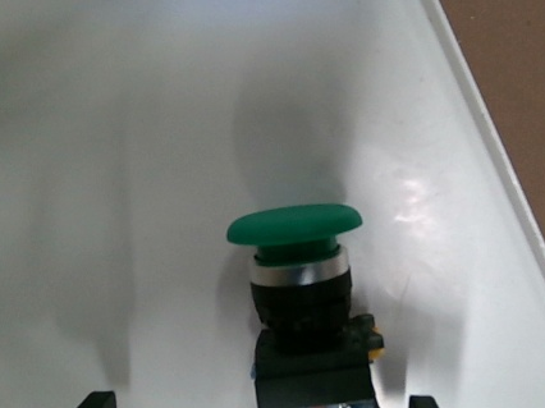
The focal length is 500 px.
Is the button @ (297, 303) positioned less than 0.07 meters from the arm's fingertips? yes
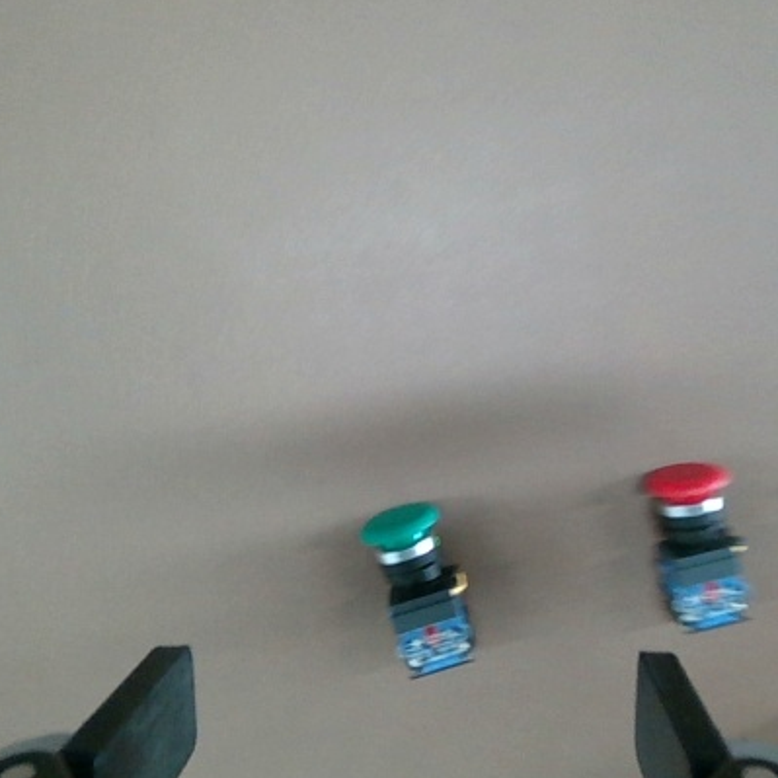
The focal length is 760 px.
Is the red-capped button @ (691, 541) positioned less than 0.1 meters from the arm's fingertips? no
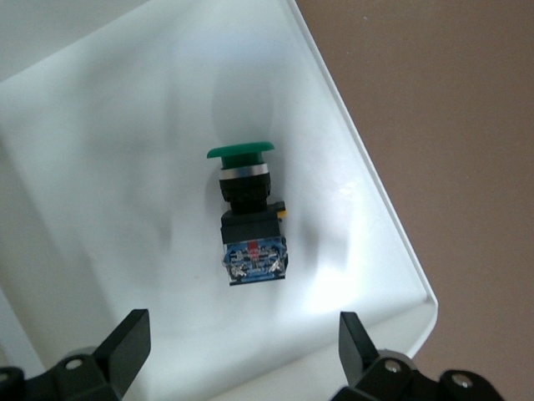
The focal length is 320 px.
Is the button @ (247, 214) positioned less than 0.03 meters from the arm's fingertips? no
